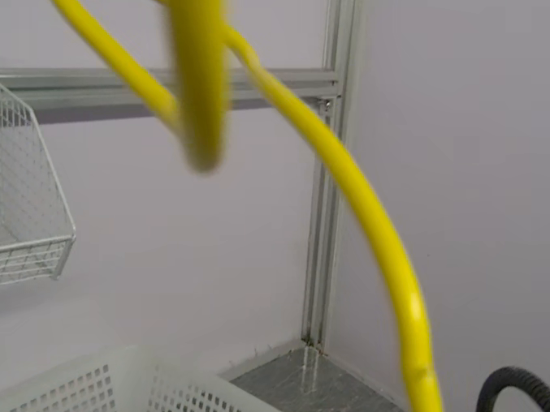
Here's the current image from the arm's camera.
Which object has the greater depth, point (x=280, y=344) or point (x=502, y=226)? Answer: Point (x=280, y=344).
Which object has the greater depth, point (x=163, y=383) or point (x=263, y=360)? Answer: Point (x=263, y=360).
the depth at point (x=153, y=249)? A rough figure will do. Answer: 27 inches.
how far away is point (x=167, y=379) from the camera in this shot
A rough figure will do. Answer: 25 inches.
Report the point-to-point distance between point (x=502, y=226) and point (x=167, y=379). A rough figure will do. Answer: 17 inches.
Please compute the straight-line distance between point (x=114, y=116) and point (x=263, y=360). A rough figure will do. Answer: 17 inches.
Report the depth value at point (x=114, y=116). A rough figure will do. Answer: 25 inches.
